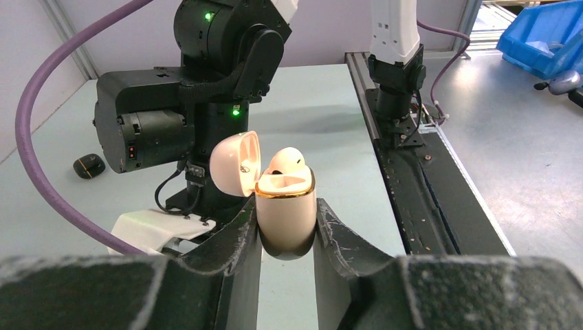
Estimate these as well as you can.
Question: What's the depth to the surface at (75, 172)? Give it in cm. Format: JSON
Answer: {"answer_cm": 52.8}

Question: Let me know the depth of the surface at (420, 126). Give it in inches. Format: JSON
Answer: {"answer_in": 22.1}

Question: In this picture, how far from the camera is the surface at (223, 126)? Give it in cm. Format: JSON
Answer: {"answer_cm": 25.3}

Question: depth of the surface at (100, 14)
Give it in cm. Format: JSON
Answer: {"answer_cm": 74.0}

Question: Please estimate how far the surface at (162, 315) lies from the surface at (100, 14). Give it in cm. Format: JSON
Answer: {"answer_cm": 94.3}

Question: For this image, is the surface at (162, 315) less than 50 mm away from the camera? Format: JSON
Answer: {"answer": true}

